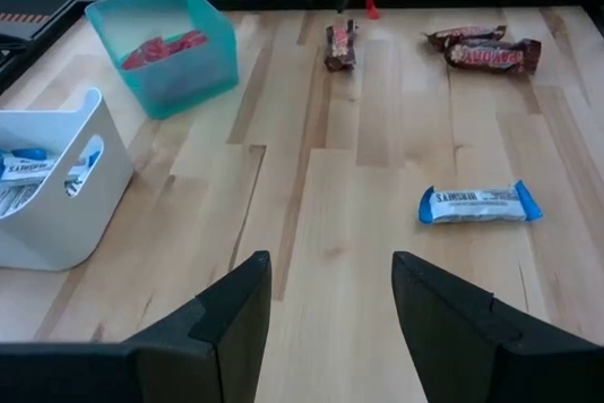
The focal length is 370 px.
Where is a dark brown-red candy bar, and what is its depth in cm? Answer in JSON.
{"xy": [495, 57], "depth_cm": 38.8}
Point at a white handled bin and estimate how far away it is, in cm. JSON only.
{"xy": [43, 238], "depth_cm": 25.4}
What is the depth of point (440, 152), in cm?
33.5
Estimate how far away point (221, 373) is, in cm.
6.1
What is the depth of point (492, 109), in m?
0.365
